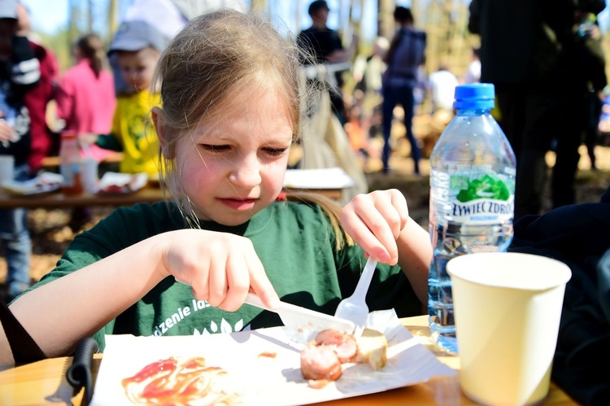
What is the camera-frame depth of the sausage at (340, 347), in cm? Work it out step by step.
Edge pixels: (318, 333), (354, 357)
Actual size across the line of sight ≈ 6.4 cm
Apparent size = √((354 − 318)² + (357 − 333)²) = 43 px
Focal length ≈ 540 px
Depth = focal length × actual size ÷ apparent size = 540 × 6.4 ÷ 43 = 80.4 cm
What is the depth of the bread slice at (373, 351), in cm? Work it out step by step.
Edge pixels: (373, 329), (374, 369)
Actual size across the line of sight ≈ 5.6 cm
Apparent size = √((374 − 373)² + (369 − 329)²) = 40 px
Depth = focal length × actual size ÷ apparent size = 540 × 5.6 ÷ 40 = 75.6 cm
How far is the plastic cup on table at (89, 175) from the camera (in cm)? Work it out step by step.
Edge pixels: (89, 158), (89, 192)
Actual size across the line of sight ≈ 18.1 cm
Apparent size = 192 − 158 = 34 px
Depth = focal length × actual size ÷ apparent size = 540 × 18.1 ÷ 34 = 287.5 cm
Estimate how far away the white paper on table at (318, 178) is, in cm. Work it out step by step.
Edge pixels: (283, 182), (353, 181)
Actual size across the line of sight ≈ 34.0 cm
Apparent size = √((353 − 283)² + (182 − 181)²) = 70 px
Depth = focal length × actual size ÷ apparent size = 540 × 34.0 ÷ 70 = 262.3 cm
